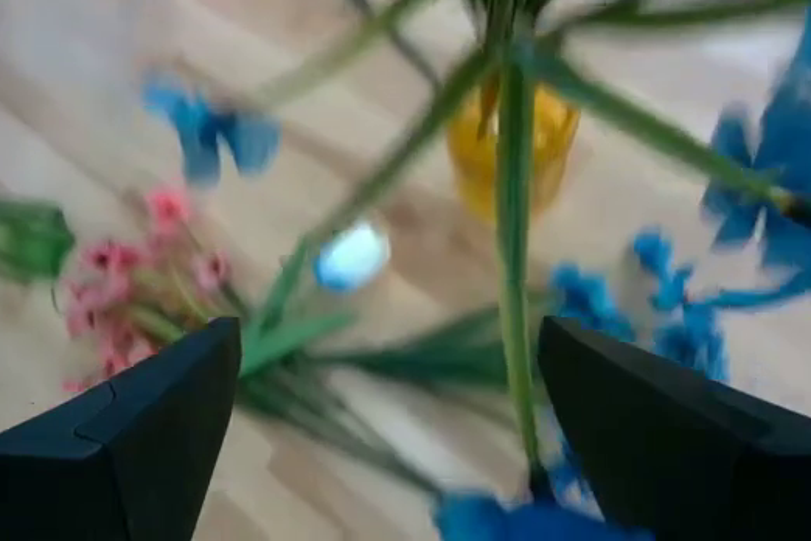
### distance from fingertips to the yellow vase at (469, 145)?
roughly 16.5 centimeters

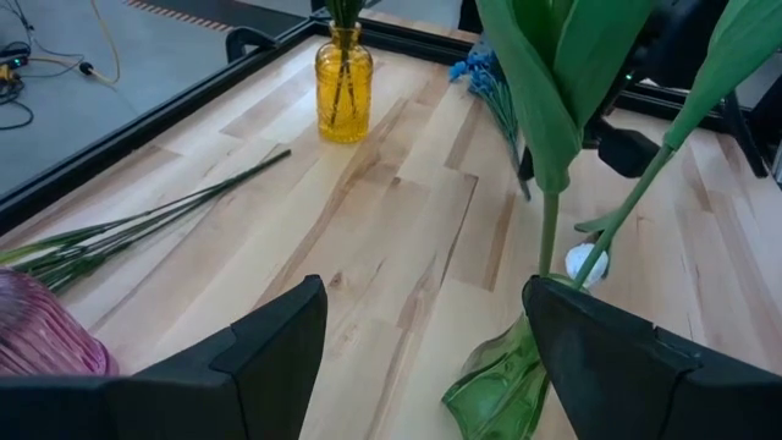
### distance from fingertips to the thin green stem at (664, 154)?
roughly 11.7 centimeters

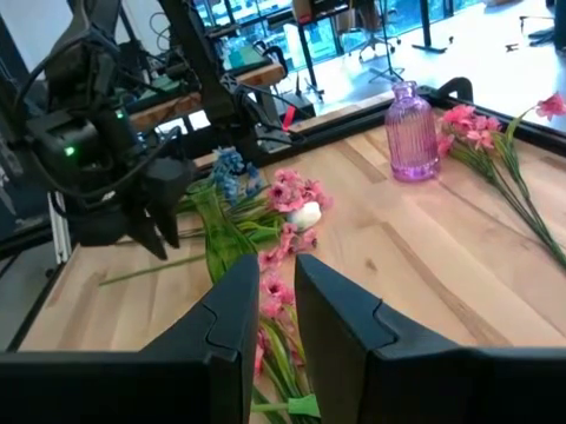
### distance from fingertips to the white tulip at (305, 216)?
roughly 40.5 centimeters

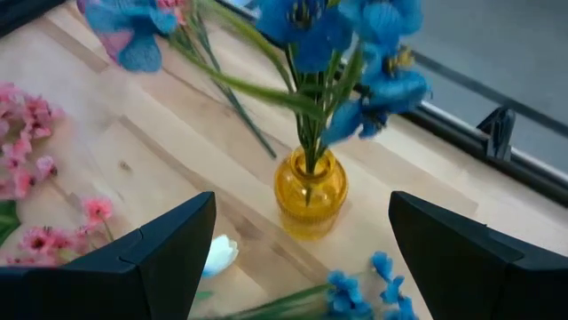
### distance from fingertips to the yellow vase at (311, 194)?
roughly 12.8 centimeters

